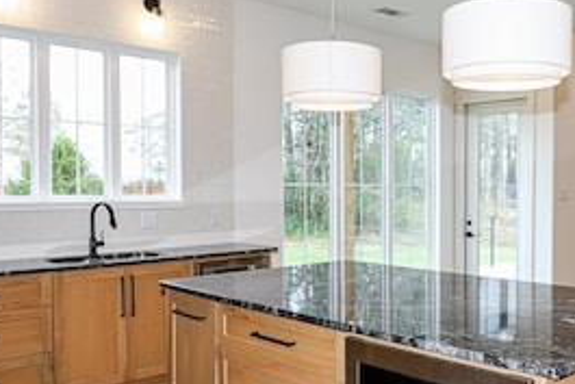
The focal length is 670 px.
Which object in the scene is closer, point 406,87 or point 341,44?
point 341,44

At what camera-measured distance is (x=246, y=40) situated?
543 centimetres

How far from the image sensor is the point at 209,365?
2.98 metres

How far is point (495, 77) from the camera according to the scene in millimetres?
2319

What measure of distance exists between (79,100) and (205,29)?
1.09 m

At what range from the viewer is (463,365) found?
1.86m

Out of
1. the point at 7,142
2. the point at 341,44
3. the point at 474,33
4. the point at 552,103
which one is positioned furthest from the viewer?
the point at 552,103

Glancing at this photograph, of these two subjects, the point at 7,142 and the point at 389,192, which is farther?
the point at 389,192

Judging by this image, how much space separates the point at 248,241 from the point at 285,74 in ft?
8.46

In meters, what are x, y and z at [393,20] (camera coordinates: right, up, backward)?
(0.97, 1.53, -5.91)

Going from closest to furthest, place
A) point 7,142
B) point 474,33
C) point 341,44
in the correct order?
point 474,33 → point 341,44 → point 7,142

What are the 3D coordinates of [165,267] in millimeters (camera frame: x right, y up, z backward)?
(-745, -486, -4402)

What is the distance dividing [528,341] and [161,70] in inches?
151

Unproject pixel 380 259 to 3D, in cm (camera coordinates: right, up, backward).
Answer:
(93, -65, -642)

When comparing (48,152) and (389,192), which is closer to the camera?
(48,152)

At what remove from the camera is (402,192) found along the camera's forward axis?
6.55m

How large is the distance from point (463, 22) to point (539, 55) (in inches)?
10.5

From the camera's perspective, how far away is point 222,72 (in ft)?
17.4

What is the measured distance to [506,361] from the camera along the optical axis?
1.72 meters

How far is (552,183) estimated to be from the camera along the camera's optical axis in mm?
6306

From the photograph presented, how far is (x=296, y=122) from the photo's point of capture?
580 cm

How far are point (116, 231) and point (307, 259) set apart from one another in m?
1.76

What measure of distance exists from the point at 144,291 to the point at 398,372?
2572 millimetres
